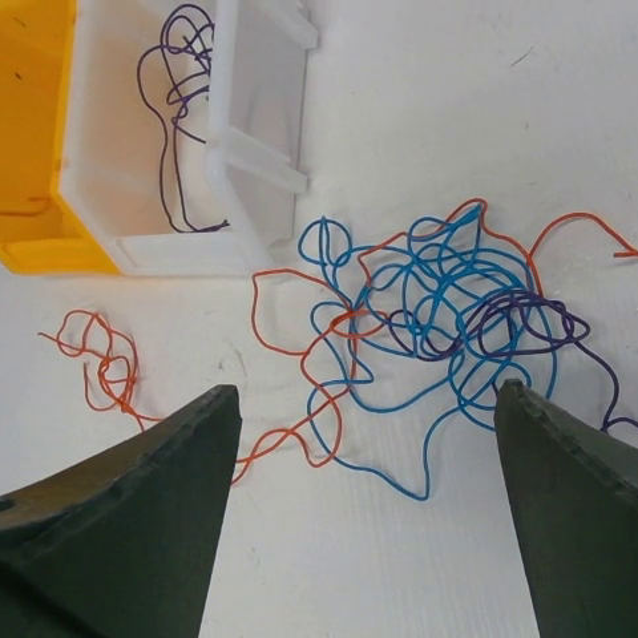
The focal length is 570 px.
### Sweeping sideways from the photo's centre, which direction gets you to the yellow bin near (4,202) before you hit the edge, left or right?
Left.

### Is the part of the yellow bin near (4,202) lost if only the left half of the frame is kept?
No.

